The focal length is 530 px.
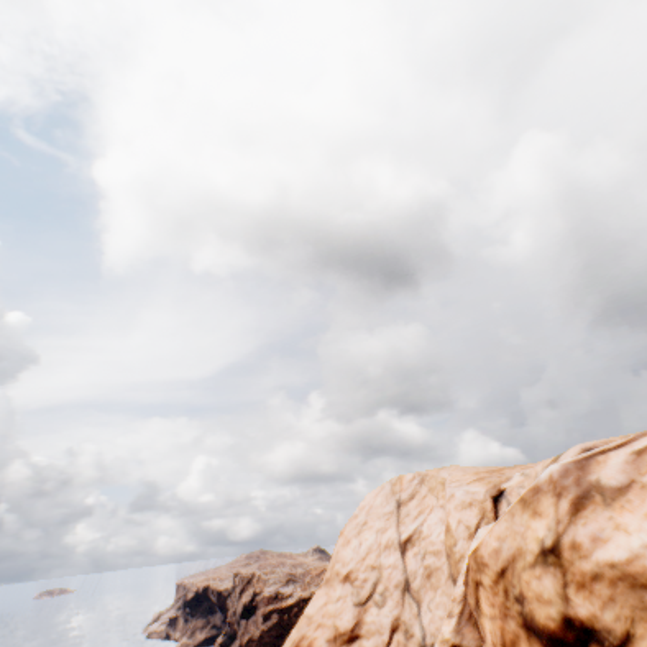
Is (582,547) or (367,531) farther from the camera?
(367,531)

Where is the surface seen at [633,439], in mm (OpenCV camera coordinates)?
(7707, 2901, 11987)

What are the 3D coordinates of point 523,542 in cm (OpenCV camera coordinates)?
(528, 576, 1305)

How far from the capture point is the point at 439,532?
41544 mm

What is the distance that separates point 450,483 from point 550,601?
96.3 feet

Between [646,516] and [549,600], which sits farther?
[549,600]

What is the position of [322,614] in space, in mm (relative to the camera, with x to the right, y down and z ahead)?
(351, 26331, 47597)

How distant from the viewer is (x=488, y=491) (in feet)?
119

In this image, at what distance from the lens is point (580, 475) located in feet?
39.9

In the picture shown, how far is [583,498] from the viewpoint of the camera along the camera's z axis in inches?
467

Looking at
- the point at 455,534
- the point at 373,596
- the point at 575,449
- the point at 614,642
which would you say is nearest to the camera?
the point at 614,642

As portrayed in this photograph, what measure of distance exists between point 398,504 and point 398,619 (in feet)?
33.7

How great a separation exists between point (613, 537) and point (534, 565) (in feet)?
7.76

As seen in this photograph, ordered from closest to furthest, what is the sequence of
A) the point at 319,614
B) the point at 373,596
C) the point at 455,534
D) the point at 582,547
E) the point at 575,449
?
the point at 582,547 → the point at 575,449 → the point at 455,534 → the point at 373,596 → the point at 319,614

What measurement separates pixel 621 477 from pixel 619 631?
3.20m

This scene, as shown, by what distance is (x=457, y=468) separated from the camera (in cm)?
4414

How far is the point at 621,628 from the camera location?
33.5 feet

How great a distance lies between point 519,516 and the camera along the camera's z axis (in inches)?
527

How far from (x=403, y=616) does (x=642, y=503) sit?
35.6 meters

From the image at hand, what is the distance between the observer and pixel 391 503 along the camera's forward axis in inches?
1966

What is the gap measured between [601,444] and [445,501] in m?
14.2

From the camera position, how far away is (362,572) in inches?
1860

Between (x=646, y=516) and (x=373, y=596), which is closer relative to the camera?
(x=646, y=516)
